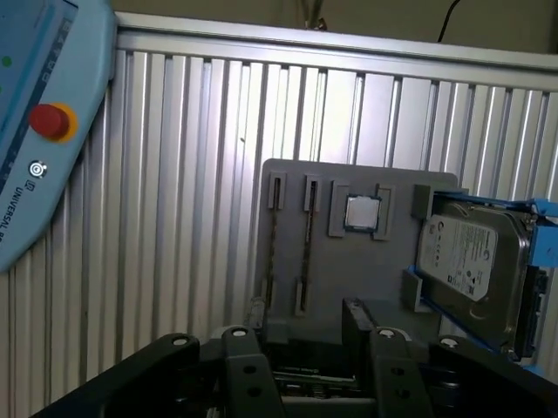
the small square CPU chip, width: To fit around the small square CPU chip, the fingers should spread 0.033 metres.
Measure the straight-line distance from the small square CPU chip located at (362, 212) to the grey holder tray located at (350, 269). distance from the small square CPU chip to the grey holder tray is roughly 0.065 metres
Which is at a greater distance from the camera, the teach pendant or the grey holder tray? Of the teach pendant and the grey holder tray, the one sitting further away is the grey holder tray.
